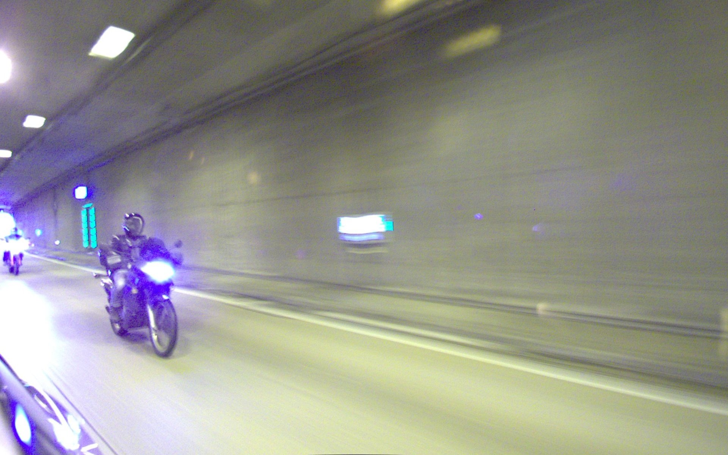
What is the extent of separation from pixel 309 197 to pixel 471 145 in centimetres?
400

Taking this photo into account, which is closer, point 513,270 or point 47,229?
point 513,270

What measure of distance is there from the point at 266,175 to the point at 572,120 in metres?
6.98

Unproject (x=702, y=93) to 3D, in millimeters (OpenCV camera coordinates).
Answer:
(3909, -1468, 4293)

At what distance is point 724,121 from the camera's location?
4.15 metres

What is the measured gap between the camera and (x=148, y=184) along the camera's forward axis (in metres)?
15.2

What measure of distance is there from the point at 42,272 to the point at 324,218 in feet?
43.3

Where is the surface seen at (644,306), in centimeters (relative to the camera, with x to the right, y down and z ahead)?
(354, 97, 468)

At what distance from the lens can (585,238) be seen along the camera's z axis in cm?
508

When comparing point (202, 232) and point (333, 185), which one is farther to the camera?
point (202, 232)

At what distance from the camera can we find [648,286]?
15.2ft

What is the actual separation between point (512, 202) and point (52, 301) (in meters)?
9.60

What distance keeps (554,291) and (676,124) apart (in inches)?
96.7

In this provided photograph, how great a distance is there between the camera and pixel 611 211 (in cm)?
489

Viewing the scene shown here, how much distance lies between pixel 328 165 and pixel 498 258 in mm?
4098

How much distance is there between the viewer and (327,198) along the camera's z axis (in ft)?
27.3

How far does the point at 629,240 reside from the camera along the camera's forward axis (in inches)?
187

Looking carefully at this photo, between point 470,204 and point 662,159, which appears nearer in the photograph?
point 662,159

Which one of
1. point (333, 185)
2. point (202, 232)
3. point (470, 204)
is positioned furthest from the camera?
point (202, 232)

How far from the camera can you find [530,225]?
5.59m

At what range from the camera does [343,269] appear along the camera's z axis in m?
8.10

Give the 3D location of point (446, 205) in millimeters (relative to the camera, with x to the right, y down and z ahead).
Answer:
(1506, -340, 6429)

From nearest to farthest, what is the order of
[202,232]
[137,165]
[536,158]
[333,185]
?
[536,158], [333,185], [202,232], [137,165]
